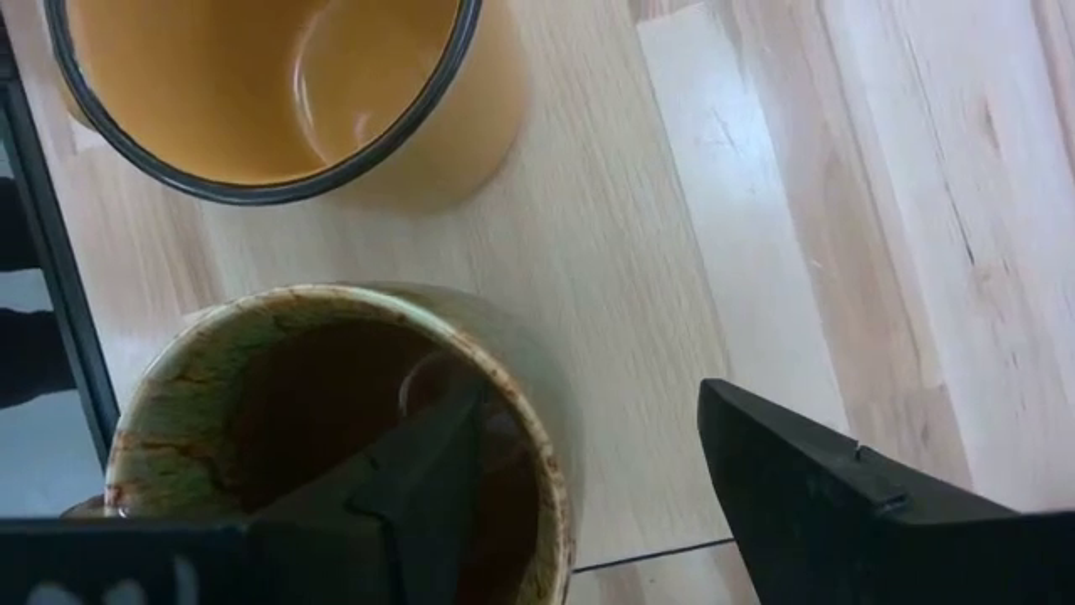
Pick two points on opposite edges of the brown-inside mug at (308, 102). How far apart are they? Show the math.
True span ≈ 13.3 cm
Endpoints: (74, 102), (523, 102)
Apparent span = 523 - 74 = 449 px
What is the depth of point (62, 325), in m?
0.287
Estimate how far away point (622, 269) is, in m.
0.208
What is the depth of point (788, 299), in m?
0.245
